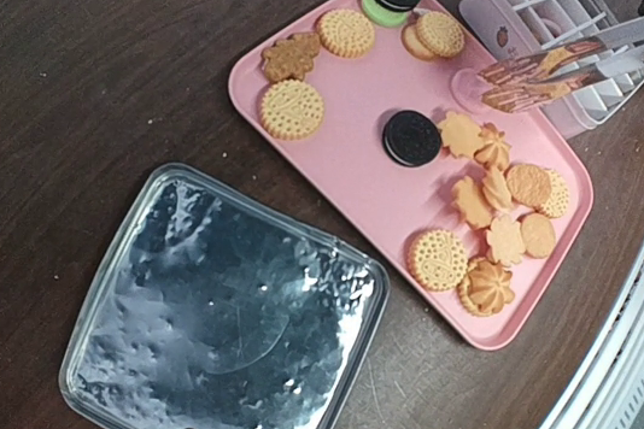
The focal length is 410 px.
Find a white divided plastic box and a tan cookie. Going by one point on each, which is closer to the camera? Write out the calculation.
White divided plastic box: at (527, 6), depth ≈ 32.1 cm
Tan cookie: at (292, 109), depth ≈ 28.0 cm
Depths: 28.0 < 32.1
Answer: tan cookie
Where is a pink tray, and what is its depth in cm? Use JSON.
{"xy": [393, 201], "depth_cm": 30.4}
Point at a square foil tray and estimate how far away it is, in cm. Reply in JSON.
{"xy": [227, 322], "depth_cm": 26.0}
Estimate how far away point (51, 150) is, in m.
0.24
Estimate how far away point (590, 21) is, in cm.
34.8
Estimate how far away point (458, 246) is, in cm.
30.3
